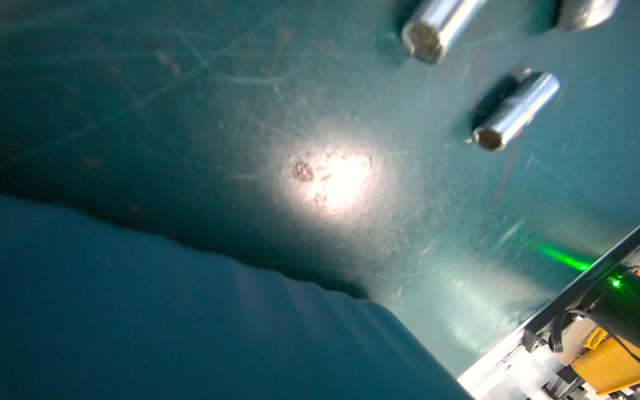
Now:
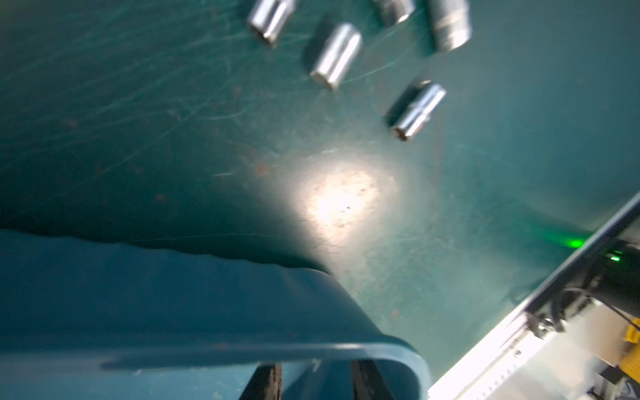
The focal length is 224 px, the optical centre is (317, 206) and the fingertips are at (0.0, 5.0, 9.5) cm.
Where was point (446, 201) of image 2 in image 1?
[498, 223]
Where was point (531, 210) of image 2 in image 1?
[562, 233]
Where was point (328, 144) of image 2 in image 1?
[397, 142]
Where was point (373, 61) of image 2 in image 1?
[481, 27]
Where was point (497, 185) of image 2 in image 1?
[548, 207]
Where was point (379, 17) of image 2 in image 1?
out of view
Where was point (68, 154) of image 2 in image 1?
out of view
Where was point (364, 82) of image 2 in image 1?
[462, 57]
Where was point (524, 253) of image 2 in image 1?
[544, 277]
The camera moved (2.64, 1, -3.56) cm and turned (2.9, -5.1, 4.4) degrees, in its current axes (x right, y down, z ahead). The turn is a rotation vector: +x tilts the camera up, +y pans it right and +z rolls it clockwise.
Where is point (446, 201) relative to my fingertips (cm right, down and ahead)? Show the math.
In image 1: (498, 223)
Lens distortion: small
Without the rotation = (498, 223) rotated by (-2.9, 5.1, -4.4) degrees = (536, 220)
Parallax in x = 536 - 446 = 90 px
Pixels from centre = 536 - 317 = 219 px
Depth = (focal length * move right - pixels from centre * move ahead) / parallax = (224 * 2.64 - 219 * (-3.56)) / 90 = (591.36 - (-779.64)) / 90 = 1371 / 90 = 15.2 cm
Right of the camera = (x - centre x) * depth / focal length = (446 - 317) * 15.2 / 224 = 8.8 cm
Down from the camera = (y - centre y) * depth / focal length = (201 - 206) * 15.2 / 224 = -0.3 cm
From the fingertips = (right, down, depth) - fingertips = (8.8, -0.3, 15.2) - (0.0, 5.0, 9.5) = (8.8, -5.3, 5.7) cm
Between the fingers? no
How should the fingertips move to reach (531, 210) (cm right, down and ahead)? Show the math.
In image 1: (562, 233)
Lens distortion: small
Without the rotation = (562, 233) rotated by (-2.9, 5.1, -4.4) degrees = (614, 226)
Parallax in x = 614 - 531 = 83 px
Pixels from centre = 614 - 317 = 297 px
Depth = (focal length * move right - pixels from centre * move ahead) / parallax = (224 * 2.64 - 297 * (-3.56)) / 83 = (591.36 - (-1057.32)) / 83 = 1648.68 / 83 = 19.9 cm
Right of the camera = (x - centre x) * depth / focal length = (531 - 317) * 19.9 / 224 = 19.0 cm
Down from the camera = (y - centre y) * depth / focal length = (210 - 206) * 19.9 / 224 = 0.4 cm
From the fingertips = (right, down, depth) - fingertips = (19.0, 0.4, 19.9) - (0.0, 5.0, 9.5) = (19.0, -4.6, 10.4) cm
Between the fingers? no
